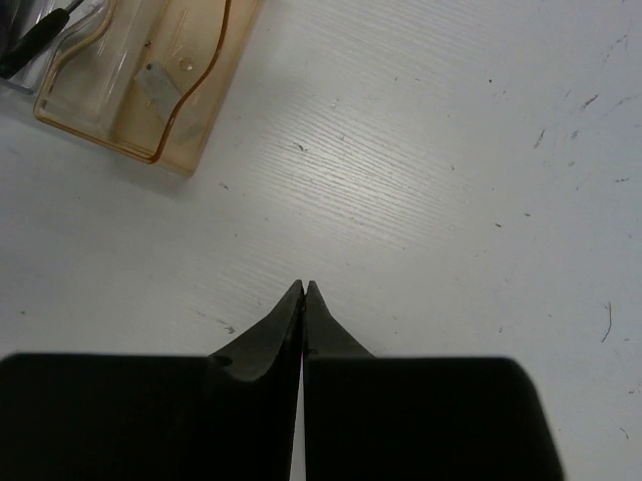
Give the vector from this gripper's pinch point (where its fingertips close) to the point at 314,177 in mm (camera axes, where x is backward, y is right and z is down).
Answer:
(-133, 1, -66)

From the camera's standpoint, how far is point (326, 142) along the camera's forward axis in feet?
0.93

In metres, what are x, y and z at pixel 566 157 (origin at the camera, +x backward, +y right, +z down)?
(-0.277, 0.174, -0.063)

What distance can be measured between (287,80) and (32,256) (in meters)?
0.23

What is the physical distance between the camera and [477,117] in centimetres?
27.9

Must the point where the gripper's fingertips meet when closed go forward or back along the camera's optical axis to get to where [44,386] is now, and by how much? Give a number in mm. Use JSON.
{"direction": "back", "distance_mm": 117}

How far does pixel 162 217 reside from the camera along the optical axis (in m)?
0.29

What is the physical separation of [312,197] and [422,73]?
0.12 meters

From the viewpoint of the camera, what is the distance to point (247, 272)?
0.28 m

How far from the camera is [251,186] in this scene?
0.931 feet

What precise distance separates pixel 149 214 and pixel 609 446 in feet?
1.19

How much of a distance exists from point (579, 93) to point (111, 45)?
343 millimetres

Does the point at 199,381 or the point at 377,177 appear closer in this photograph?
the point at 199,381

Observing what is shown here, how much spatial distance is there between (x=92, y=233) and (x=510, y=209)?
11.93 inches

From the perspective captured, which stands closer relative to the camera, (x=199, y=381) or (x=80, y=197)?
(x=199, y=381)

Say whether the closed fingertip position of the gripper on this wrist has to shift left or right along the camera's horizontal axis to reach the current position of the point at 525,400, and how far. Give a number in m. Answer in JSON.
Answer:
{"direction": "right", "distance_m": 0.023}

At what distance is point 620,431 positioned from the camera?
0.886ft

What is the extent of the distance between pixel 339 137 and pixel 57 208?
0.21m

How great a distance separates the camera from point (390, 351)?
0.910 feet

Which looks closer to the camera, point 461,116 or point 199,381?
point 199,381

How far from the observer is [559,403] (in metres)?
0.27

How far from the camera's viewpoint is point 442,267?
0.912 feet

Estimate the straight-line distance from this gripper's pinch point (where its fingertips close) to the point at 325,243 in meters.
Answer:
0.13

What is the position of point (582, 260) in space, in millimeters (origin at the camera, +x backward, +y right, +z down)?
(-275, 184, 10)

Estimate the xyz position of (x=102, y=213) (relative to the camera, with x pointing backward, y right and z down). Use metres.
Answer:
(-0.287, -0.161, -0.024)
